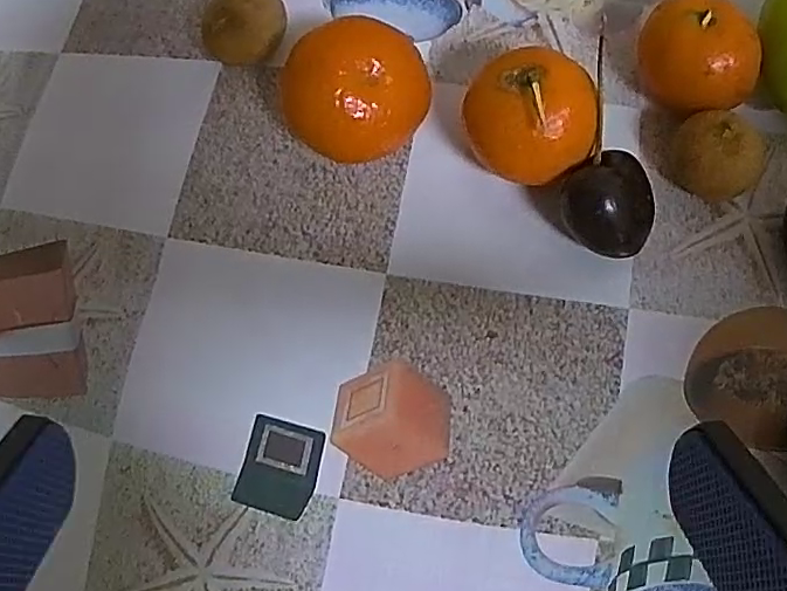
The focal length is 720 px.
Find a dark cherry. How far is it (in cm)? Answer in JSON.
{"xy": [609, 192], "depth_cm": 17.4}
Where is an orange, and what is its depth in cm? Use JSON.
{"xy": [356, 81], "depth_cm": 18.4}
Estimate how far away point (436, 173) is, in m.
0.206
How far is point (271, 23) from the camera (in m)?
0.215
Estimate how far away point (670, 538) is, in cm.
15.8
